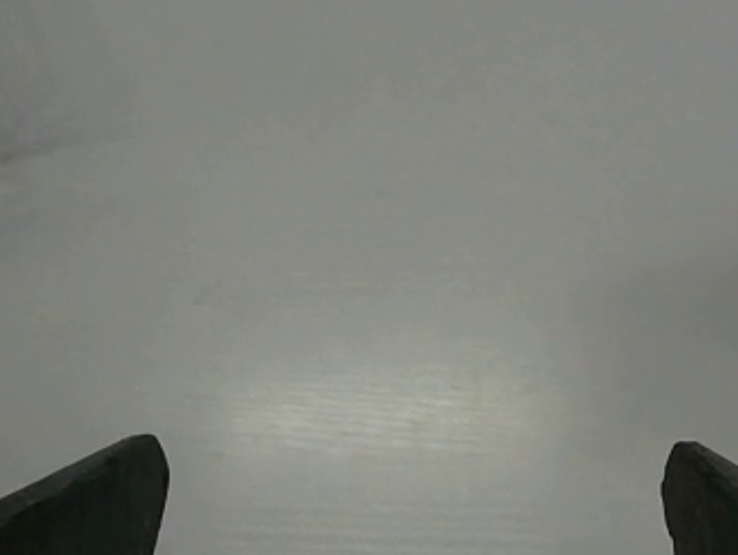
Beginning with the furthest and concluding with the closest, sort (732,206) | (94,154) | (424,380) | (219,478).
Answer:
(94,154), (219,478), (424,380), (732,206)

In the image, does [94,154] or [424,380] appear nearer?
[424,380]

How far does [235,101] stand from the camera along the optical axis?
39.2 centimetres

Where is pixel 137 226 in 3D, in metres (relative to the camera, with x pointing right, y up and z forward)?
(-0.101, 0.022, 0.395)

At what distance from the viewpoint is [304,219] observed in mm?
366

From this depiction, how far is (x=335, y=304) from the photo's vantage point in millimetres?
351

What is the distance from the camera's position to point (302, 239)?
1.192 feet

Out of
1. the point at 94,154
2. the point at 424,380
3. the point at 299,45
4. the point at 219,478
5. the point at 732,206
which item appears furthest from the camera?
the point at 94,154

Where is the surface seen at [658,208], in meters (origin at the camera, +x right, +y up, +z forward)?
(0.105, 0.025, 0.312)

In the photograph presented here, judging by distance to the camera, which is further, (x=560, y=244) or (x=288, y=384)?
(x=288, y=384)

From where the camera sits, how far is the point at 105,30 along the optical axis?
428 millimetres

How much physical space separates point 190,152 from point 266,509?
158 mm

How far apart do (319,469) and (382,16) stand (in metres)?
0.19

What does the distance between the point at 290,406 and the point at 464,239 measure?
95 mm

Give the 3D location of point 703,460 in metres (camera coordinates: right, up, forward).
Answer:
(0.050, -0.027, 0.126)

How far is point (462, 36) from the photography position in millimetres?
359

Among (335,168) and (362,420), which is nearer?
(362,420)

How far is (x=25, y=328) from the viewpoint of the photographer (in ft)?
1.33

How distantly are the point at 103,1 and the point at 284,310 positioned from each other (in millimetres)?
184

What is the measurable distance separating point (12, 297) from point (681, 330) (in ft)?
0.96

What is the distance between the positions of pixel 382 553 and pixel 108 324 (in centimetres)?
15.9

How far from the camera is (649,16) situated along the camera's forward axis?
33.2 cm

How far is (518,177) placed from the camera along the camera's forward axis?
1.101 feet
